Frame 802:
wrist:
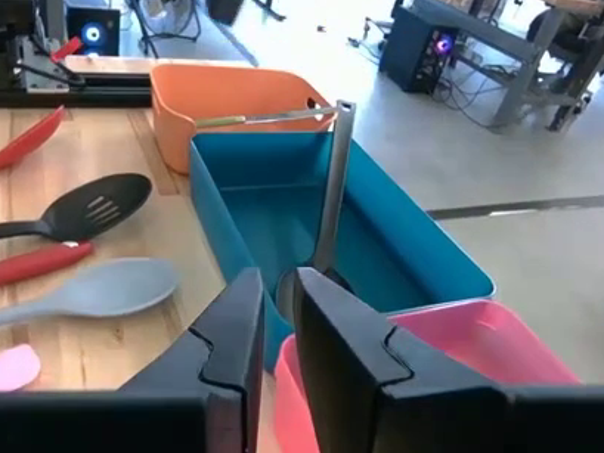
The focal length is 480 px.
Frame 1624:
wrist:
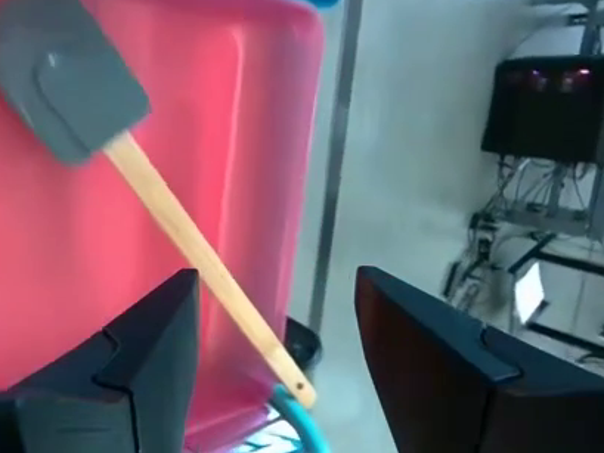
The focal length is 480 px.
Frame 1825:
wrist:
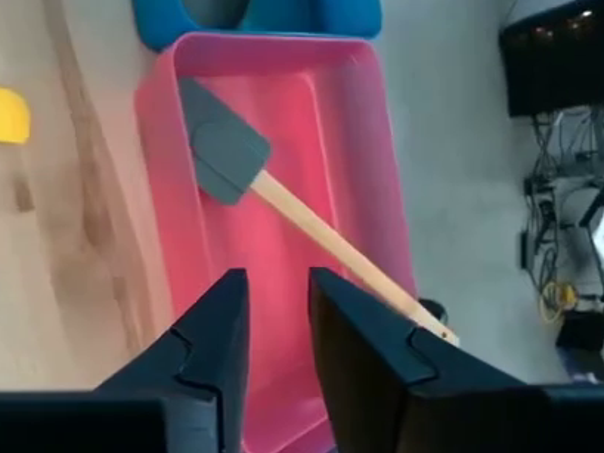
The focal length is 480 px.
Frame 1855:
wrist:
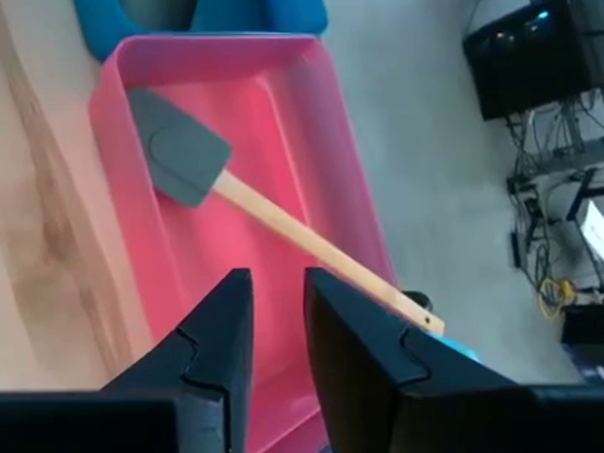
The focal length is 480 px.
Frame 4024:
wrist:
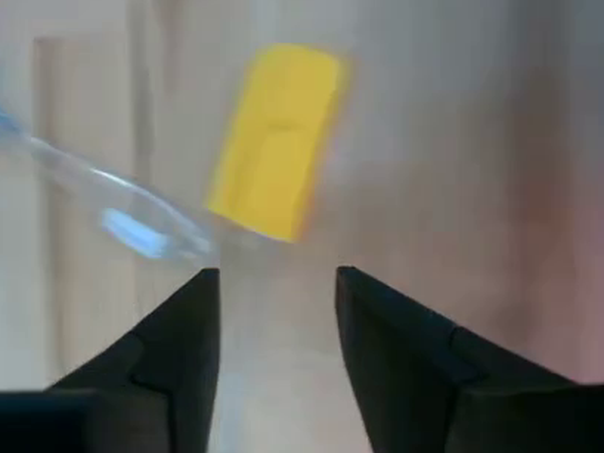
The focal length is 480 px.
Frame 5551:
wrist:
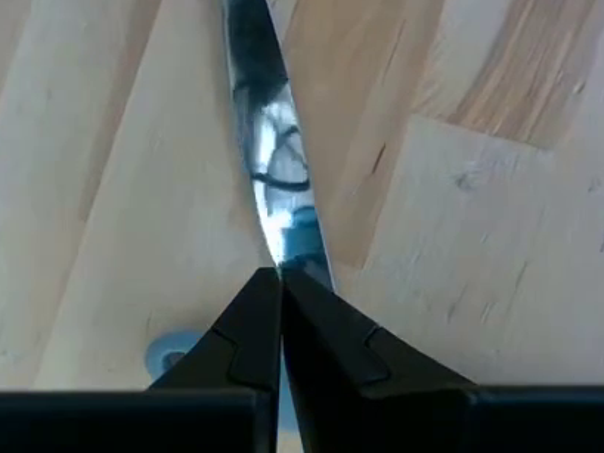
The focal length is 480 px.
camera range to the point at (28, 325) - 0.147 meters.
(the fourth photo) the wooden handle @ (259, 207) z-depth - 0.342 meters.
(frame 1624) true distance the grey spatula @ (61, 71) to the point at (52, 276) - 0.117 meters.
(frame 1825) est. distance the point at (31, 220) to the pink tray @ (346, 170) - 0.257 meters.
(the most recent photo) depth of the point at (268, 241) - 0.142 meters.
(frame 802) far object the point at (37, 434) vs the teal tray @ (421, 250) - The teal tray @ (421, 250).
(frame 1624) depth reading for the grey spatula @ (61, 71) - 0.223 meters.
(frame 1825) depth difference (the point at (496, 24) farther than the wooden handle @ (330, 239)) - 2.179 meters.
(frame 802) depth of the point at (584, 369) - 1.724 meters.
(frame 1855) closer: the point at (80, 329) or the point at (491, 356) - The point at (80, 329).
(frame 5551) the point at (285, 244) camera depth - 0.141 meters.
